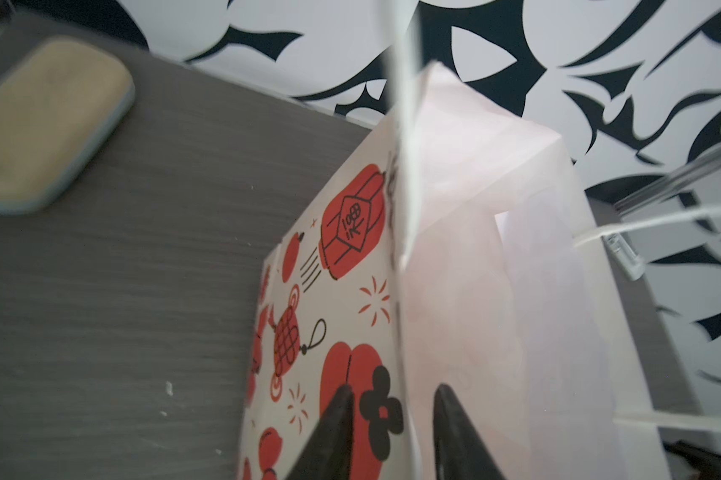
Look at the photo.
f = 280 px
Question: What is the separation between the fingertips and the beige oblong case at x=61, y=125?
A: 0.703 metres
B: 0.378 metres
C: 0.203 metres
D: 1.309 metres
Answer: B

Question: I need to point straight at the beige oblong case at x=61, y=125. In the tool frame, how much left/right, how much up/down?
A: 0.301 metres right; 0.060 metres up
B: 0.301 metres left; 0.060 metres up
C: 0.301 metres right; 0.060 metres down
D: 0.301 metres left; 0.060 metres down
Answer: B

